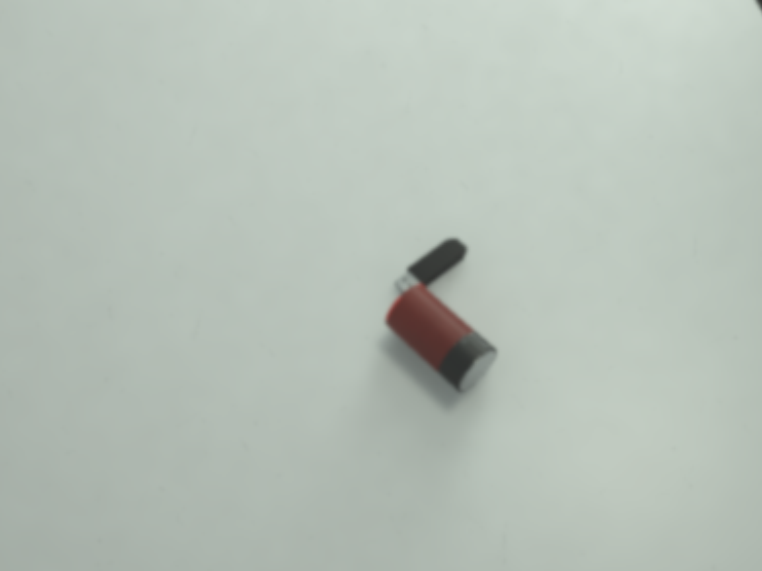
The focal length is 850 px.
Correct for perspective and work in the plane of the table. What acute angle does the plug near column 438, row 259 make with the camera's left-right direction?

roughly 39 deg

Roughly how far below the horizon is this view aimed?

roughly 59 deg

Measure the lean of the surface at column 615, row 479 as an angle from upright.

roughly 90 deg

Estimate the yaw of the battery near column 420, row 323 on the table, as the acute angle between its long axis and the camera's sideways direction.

roughly 47 deg

